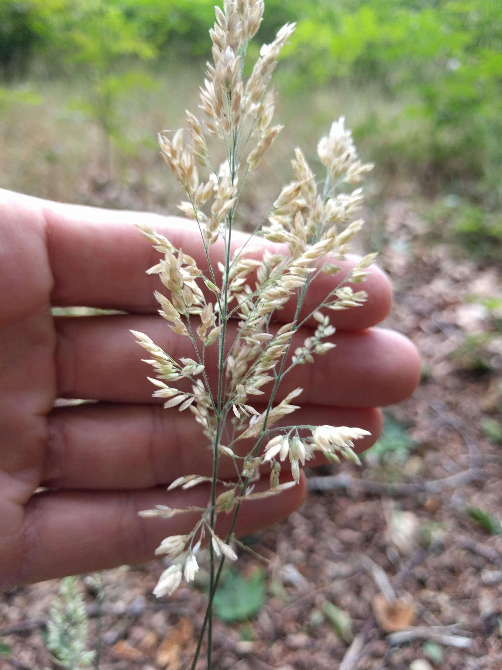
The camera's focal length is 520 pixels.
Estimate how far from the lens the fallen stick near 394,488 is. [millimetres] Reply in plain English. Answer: From the lens, the fallen stick near 394,488 is about 374 millimeters away.
